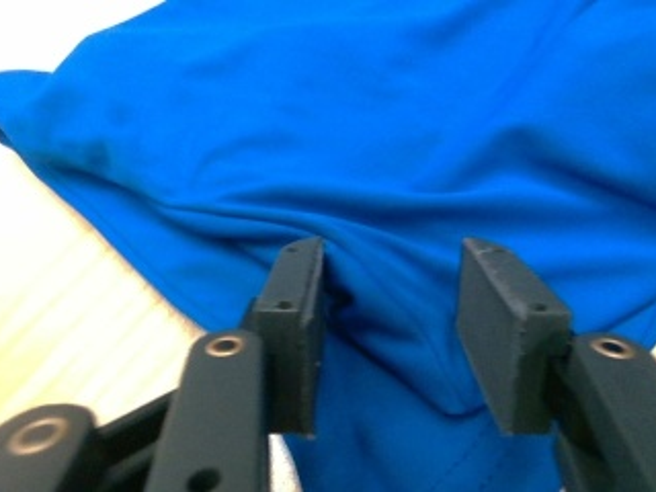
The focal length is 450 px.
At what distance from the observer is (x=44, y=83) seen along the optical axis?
0.138 m

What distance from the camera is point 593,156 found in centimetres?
10.4

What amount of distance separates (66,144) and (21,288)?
0.153ft

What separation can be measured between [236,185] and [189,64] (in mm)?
54

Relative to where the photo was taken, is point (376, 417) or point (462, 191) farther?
point (462, 191)

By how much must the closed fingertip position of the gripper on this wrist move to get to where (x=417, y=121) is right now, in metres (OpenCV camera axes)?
(0.009, -0.043, 0.017)

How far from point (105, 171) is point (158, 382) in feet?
0.195

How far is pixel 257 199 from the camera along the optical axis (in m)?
0.112

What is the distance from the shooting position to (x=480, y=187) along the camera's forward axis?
11.0 cm

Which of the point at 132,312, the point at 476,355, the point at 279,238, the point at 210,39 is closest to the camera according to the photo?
the point at 476,355

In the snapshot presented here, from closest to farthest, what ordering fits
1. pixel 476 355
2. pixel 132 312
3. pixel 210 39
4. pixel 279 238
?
pixel 476 355 < pixel 279 238 < pixel 132 312 < pixel 210 39

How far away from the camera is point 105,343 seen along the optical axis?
0.124 m

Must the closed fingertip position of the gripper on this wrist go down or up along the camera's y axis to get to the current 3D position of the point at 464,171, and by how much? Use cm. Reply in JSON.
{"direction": "up", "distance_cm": 2.6}

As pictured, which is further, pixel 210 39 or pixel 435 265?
pixel 210 39

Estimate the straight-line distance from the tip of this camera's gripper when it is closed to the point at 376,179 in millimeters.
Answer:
25

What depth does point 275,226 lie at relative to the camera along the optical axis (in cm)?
10.5

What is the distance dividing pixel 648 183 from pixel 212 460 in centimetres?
10.7

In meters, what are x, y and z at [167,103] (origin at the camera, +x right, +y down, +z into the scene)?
(-0.047, -0.042, 0.133)

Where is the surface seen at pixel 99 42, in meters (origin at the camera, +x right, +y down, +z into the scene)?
(-0.074, -0.067, 0.148)

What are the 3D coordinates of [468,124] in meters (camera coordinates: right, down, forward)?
(0.040, -0.035, 0.124)

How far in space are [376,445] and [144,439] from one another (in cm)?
4.2

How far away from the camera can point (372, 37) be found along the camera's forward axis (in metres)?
0.146

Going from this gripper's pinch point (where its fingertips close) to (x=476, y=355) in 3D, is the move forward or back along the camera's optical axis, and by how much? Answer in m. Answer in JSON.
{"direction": "back", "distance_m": 0.030}

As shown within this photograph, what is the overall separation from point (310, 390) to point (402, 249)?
4.1 centimetres

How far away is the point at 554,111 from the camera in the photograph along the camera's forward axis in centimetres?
11.2

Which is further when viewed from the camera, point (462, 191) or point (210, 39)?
point (210, 39)

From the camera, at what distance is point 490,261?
82 millimetres
